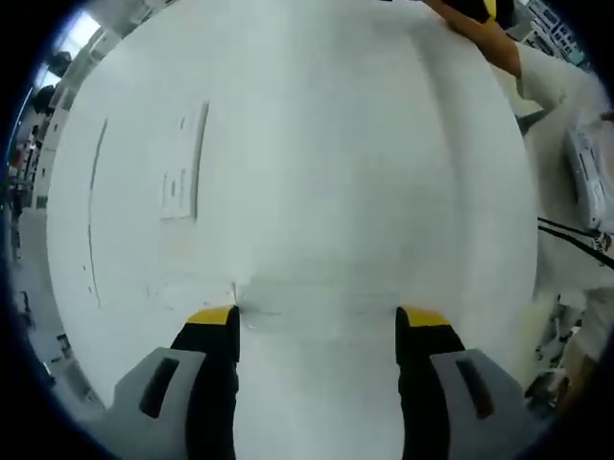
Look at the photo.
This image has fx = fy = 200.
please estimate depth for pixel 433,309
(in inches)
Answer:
Pixel 433,309 has a depth from the camera of 5 inches.
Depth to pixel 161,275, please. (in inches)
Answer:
Measured from the camera, pixel 161,275 is 6 inches away.
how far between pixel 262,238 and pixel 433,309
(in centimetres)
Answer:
distance from pixel 262,238 to pixel 433,309 is roughly 14 centimetres
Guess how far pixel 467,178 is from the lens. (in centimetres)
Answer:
Seen from the camera, pixel 467,178 lies at a depth of 14 centimetres.
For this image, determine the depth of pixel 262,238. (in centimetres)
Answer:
From where the picture was taken, pixel 262,238 is about 14 centimetres away.
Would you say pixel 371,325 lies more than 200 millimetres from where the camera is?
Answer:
No.
